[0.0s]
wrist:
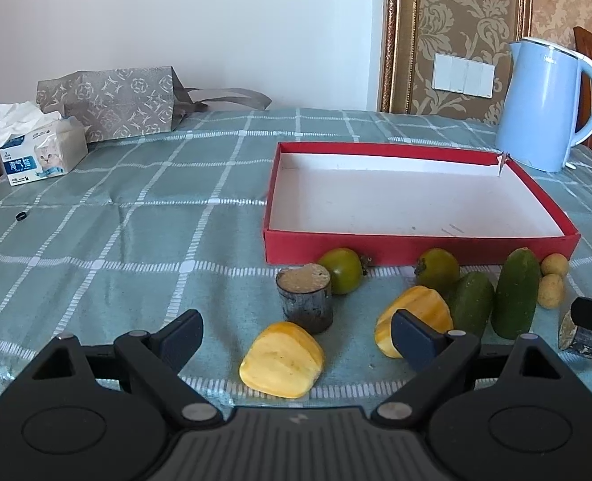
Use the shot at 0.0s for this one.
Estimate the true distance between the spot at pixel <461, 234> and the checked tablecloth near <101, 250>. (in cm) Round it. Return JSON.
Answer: {"estimate_cm": 36}
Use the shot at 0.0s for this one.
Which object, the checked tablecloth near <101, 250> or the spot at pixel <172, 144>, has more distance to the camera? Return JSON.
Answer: {"estimate": "spot at pixel <172, 144>"}
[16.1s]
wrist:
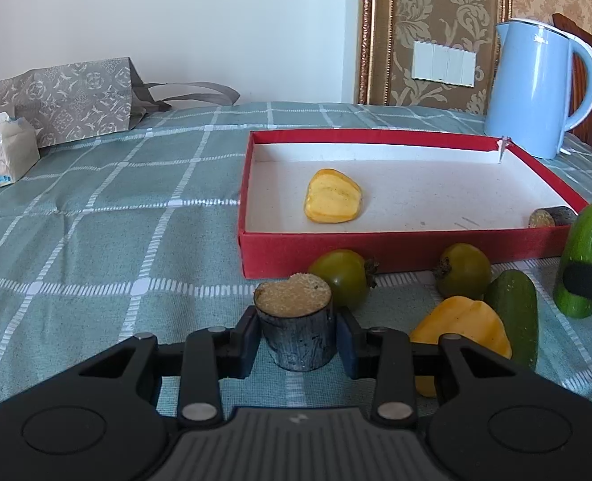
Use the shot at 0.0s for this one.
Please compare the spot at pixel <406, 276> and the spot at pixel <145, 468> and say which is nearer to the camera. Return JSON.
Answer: {"estimate": "spot at pixel <145, 468>"}
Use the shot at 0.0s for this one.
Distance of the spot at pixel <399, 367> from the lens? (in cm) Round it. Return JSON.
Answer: {"estimate_cm": 19}
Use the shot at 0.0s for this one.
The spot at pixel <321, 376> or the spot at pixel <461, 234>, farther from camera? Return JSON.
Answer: {"estimate": "spot at pixel <461, 234>"}
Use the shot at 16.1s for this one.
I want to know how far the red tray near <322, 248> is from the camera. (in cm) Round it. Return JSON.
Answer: {"estimate_cm": 19}
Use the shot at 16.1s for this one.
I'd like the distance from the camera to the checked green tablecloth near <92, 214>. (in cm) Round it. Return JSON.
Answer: {"estimate_cm": 26}
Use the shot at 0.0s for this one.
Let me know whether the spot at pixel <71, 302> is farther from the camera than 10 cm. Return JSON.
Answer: {"estimate": true}
